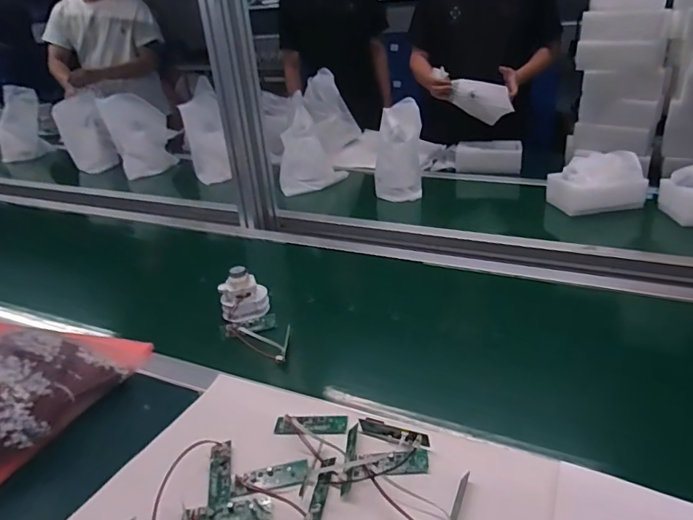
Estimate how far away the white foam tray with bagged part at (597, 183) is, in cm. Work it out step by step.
Edges: (546, 193), (648, 180)
Actual size ≈ 25.8 cm
Size in the image = √((648 - 546)² + (193 - 180)²) = 103 px
Focal length ≈ 470 px
Depth = focal length · actual size / size in the image = 470 · 25.8 / 103 = 117.7 cm
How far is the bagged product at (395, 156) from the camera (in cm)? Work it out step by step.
Edges: (398, 101), (398, 202)
Actual size ≈ 27.8 cm
Size in the image = 202 - 101 = 101 px
Depth = focal length · actual size / size in the image = 470 · 27.8 / 101 = 129.4 cm
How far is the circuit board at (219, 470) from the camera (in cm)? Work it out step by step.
Edges: (222, 442), (219, 506)
Actual size ≈ 6.5 cm
Size in the image = √((222 - 219)² + (506 - 442)²) = 64 px
Depth = focal length · actual size / size in the image = 470 · 6.5 / 64 = 47.7 cm
